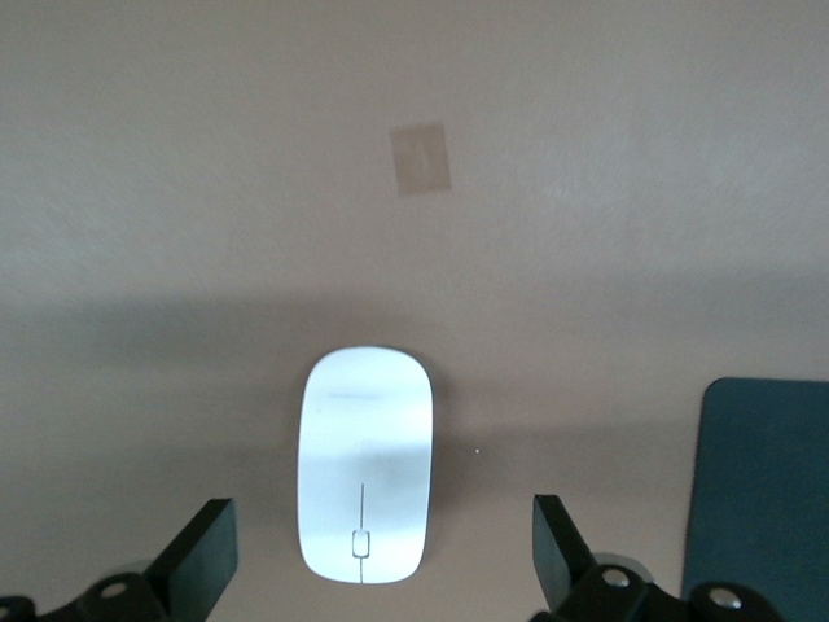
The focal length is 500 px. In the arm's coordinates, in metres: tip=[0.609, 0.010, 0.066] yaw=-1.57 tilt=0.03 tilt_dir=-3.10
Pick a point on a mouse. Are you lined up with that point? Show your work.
Mouse: pixel (367, 461)
Going straight down, the gripper lands at: (395, 440)
Gap right in the picture ≈ -0.013 m
Gap up in the picture ≈ -0.010 m
Picture right, in the arm's axes = (cos(yaw), sin(yaw)) = (cos(-1.57), sin(-1.57)) = (0.001, -1.000)
Picture up, in the arm's axes = (-sin(yaw), cos(yaw)) = (1.000, 0.001)
Move = gap right × picture right + gap up × picture up = -0.013 × (0.001, -1.000) + (-0.010) × (1.000, 0.001) = (-0.010, 0.013) m
Goal = tip + move = (0.609, 0.010) + (-0.010, 0.013) = (0.599, 0.023) m
Length of the move = √((-0.010)² + 0.013²) = 0.016 m
Lined up (within 0.02 m)? 0.016 < 0.02, so yes
